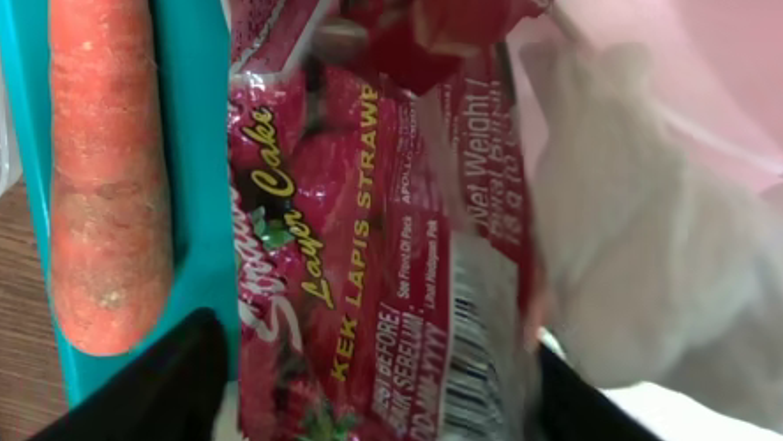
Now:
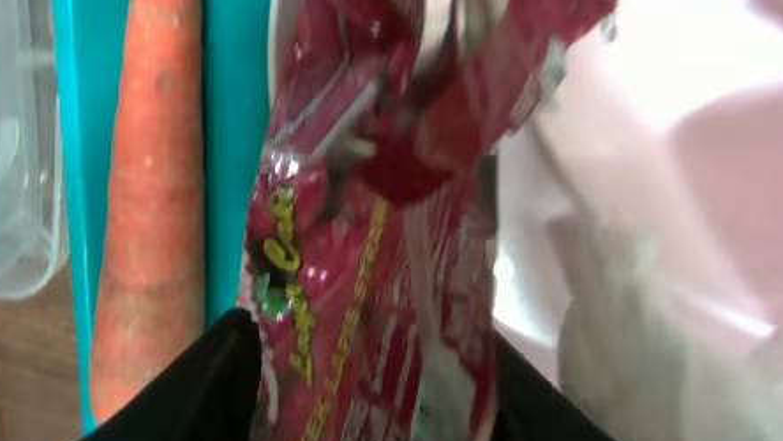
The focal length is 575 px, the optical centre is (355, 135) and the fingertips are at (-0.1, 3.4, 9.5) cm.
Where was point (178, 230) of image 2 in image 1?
[129, 121]
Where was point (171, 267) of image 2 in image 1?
[124, 163]
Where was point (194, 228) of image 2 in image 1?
[148, 120]
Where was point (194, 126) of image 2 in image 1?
[138, 6]
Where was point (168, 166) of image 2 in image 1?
[110, 50]
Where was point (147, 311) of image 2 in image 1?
[101, 212]
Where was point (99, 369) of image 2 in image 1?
[59, 279]
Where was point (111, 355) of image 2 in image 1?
[69, 262]
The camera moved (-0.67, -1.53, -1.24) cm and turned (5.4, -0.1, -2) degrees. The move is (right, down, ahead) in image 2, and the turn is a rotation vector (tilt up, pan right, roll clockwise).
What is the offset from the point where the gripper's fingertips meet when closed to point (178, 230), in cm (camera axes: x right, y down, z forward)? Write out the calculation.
In image 1: (129, 121)
Lens distortion: small
Without the rotation = (129, 121) rotated by (-5.4, 0.1, 2) degrees = (129, 167)
Shift in y = 167 - 230 = -63 px
Pixels from centre = 167 - 135 = 32 px
Depth = (focal length * move down - pixels from centre * move ahead) / shift = (575 * (-1.53) - 32 * (-1.24)) / (-63) = (-879.75 - (-39.68)) / (-63) = -840.07 / (-63) = 13.3 cm
Right of the camera = (x - centre x) * depth / focal length = (178 - 355) * 13.3 / 575 = -4.1 cm
Down from the camera = (y - centre y) * depth / focal length = (230 - 135) * 13.3 / 575 = 2.2 cm
Offset = (right, down, depth) - fingertips = (-4.1, 2.2, 13.3) - (-0.1, 3.4, 9.5) = (-4.0, -1.2, 3.8) cm
If I closed now, would that point be between the fingertips? no
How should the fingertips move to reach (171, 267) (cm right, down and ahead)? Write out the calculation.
In image 1: (124, 163)
Lens distortion: small
Without the rotation = (124, 163) rotated by (-5.4, 0.1, 2) degrees = (121, 210)
Shift in y = 210 - 267 = -57 px
Pixels from centre = 210 - 135 = 75 px
Depth = (focal length * move down - pixels from centre * move ahead) / shift = (575 * (-1.53) - 75 * (-1.24)) / (-57) = (-879.75 - (-93)) / (-57) = -786.75 / (-57) = 13.8 cm
Right of the camera = (x - centre x) * depth / focal length = (171 - 355) * 13.8 / 575 = -4.4 cm
Down from the camera = (y - centre y) * depth / focal length = (267 - 135) * 13.8 / 575 = 3.2 cm
Offset = (right, down, depth) - fingertips = (-4.4, 3.2, 13.8) - (-0.1, 3.4, 9.5) = (-4.3, -0.2, 4.3) cm
If I closed now, would that point be between the fingertips? no
